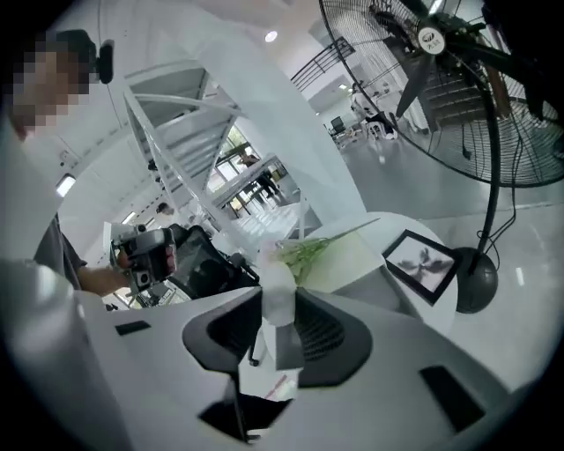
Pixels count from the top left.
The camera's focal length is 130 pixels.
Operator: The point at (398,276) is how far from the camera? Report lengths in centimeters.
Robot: 20.1 centimeters
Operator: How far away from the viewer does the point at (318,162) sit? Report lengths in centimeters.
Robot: 59.0 centimeters
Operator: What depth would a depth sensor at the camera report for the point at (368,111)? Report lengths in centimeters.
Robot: 180.5 centimeters
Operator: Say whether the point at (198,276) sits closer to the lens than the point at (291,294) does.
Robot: Nope
